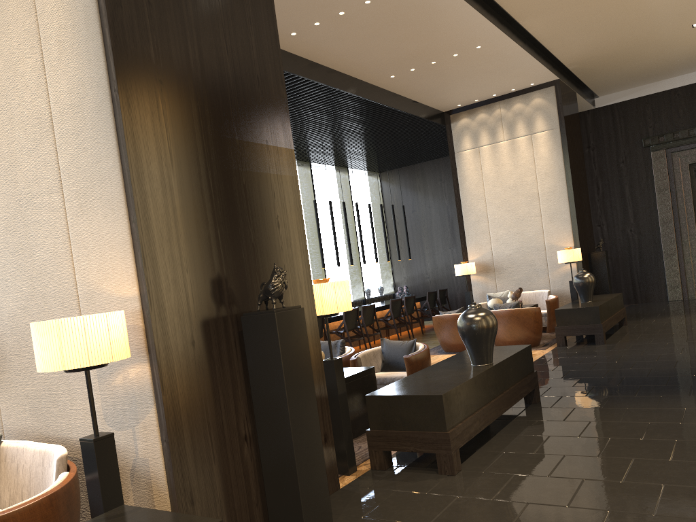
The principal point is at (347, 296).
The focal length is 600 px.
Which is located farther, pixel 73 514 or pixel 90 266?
pixel 90 266

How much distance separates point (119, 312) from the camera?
8.45 ft

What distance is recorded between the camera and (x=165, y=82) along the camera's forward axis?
296 centimetres

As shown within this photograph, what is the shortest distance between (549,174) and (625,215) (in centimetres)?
318

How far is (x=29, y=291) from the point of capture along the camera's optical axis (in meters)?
3.32

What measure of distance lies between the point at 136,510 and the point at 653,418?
12.2ft

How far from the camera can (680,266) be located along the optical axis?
12.0 m

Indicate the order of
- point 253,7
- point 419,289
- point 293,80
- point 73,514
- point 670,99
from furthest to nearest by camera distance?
point 419,289 > point 670,99 > point 293,80 > point 253,7 > point 73,514

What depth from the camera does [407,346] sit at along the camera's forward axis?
233 inches

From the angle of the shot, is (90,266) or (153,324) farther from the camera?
(90,266)

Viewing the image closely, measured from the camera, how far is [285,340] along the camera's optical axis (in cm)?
308

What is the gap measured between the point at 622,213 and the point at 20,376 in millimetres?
12052

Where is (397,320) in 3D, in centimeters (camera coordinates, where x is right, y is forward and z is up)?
(97, 1188, -47)

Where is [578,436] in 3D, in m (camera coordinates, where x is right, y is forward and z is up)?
(1.63, 4.24, -0.99)

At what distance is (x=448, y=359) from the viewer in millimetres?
5154

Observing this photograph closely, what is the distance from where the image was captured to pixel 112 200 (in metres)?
2.86

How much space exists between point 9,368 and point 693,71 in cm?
1274

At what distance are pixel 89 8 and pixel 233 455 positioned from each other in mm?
2270

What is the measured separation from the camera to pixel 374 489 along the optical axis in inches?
147

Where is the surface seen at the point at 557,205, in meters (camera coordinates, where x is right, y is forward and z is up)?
(3.60, 10.34, 1.56)

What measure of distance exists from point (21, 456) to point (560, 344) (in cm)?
692

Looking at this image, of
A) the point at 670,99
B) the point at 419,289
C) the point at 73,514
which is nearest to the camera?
the point at 73,514
